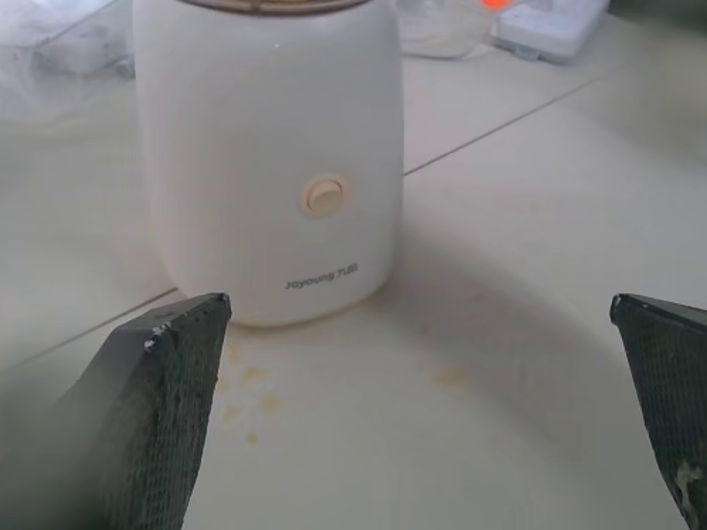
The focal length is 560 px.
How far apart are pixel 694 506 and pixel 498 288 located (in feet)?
0.799

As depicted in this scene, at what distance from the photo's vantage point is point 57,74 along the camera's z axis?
1.494 ft

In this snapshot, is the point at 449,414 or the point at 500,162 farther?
the point at 500,162

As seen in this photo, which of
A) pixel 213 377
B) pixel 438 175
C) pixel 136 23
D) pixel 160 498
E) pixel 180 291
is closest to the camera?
pixel 160 498

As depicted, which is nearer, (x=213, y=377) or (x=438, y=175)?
(x=213, y=377)

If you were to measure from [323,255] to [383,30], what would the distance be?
9.9 cm

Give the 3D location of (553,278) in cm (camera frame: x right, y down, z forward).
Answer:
(11.6, 0.8, 32.3)

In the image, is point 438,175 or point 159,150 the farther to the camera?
point 438,175

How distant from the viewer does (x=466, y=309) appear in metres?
0.301

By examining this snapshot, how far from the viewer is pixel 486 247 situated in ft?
1.120

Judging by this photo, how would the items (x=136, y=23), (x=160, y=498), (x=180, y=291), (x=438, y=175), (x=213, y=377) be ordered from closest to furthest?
(x=160, y=498)
(x=213, y=377)
(x=136, y=23)
(x=180, y=291)
(x=438, y=175)

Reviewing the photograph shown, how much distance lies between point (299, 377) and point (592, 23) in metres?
0.517

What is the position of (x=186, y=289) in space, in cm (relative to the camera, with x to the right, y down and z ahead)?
(-8.3, 1.3, 28.2)

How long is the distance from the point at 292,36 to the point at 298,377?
0.147m

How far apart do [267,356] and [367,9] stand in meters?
0.158

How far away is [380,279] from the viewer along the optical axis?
0.977ft

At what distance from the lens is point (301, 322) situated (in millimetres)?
286

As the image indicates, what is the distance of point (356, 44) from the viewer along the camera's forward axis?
0.688 ft

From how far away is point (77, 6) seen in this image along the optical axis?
0.471 meters

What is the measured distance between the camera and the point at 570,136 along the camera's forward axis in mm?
449

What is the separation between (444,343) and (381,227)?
6.6 cm

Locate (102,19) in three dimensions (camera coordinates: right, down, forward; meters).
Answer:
(-0.209, -0.206, 0.472)

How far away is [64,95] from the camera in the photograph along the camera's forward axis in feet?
1.435
